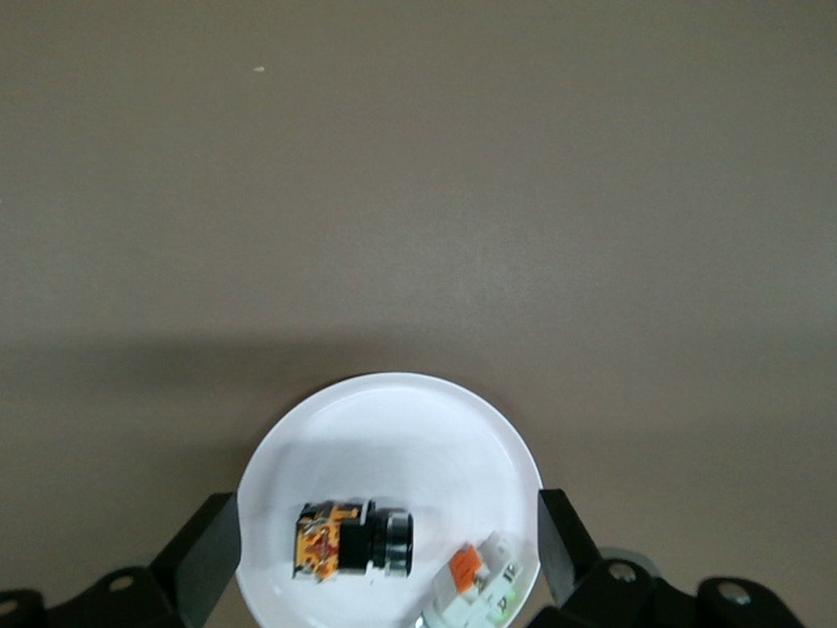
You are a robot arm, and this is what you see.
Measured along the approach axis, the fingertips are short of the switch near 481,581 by 0.115m.
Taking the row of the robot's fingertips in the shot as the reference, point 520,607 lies below it.
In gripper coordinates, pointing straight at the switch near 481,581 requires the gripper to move down.
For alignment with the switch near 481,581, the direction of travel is right.
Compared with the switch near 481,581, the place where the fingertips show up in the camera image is higher.
